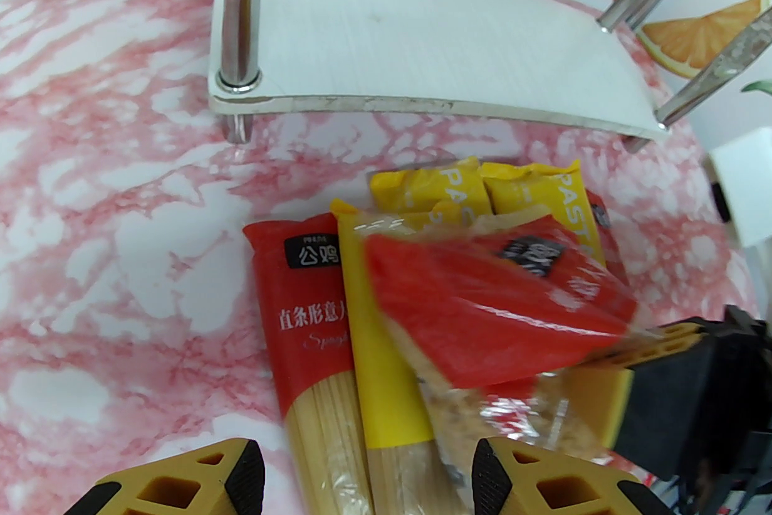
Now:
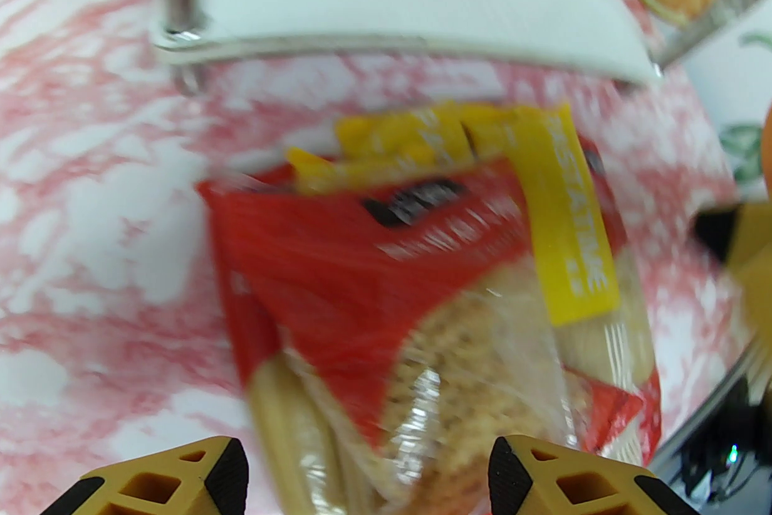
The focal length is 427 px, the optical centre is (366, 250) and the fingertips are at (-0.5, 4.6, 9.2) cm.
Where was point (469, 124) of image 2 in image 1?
[489, 182]
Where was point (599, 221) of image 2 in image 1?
[604, 272]
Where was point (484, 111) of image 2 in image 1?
[503, 170]
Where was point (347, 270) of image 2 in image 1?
[392, 311]
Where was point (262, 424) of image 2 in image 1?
[299, 447]
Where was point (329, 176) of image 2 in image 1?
[368, 227]
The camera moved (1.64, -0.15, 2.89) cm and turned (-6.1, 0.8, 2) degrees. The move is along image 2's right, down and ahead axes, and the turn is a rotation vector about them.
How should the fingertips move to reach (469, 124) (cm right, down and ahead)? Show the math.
Match in image 1: (489, 182)
Lens distortion: small
With the camera's turn undone = (489, 182) rotated by (6.1, -0.8, -2) degrees = (482, 130)
Parallax in x = 482 − 469 = 13 px
Pixels from centre = 482 − 366 = 116 px
Depth = (focal length × move right − pixels from centre × move ahead) / parallax = (427 × 1.64 − 116 × 2.89) / 13 = (700.28 − 335.24) / 13 = 365.04 / 13 = 28.1 cm
Right of the camera ≈ 7.2 cm
Down from the camera ≈ -8.8 cm
Offset = (right, down, depth) − fingertips = (7.2, -8.8, 28.1) − (-0.5, 4.6, 9.2) = (7.7, -13.4, 18.9) cm
Would closing now pinch that exact spot? no
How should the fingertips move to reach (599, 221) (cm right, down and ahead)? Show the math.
Match in image 1: (604, 272)
Lens distortion: small
With the camera's turn undone = (604, 272) rotated by (6.1, -0.8, -2) degrees = (596, 218)
Parallax in x = 596 − 599 = -3 px, too small to triangulate
Depth ≈ 25.6 cm
Right of the camera ≈ 15.9 cm
Down from the camera ≈ -2.0 cm
Offset = (right, down, depth) − fingertips = (15.9, -2.0, 25.6) − (-0.5, 4.6, 9.2) = (16.4, -6.6, 16.4) cm
Would closing now pinch that exact spot? no
